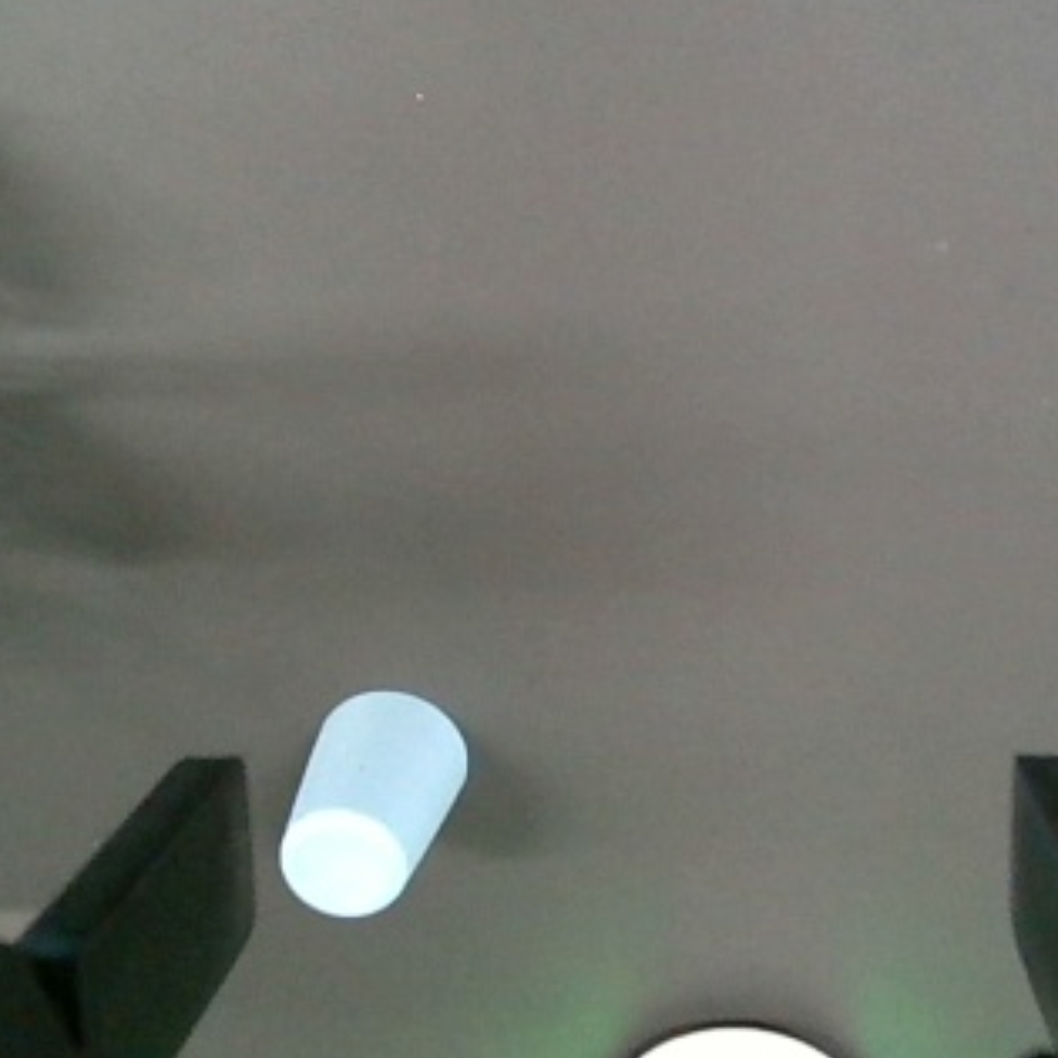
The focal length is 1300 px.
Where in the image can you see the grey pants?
Not found
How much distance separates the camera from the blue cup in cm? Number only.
57.6
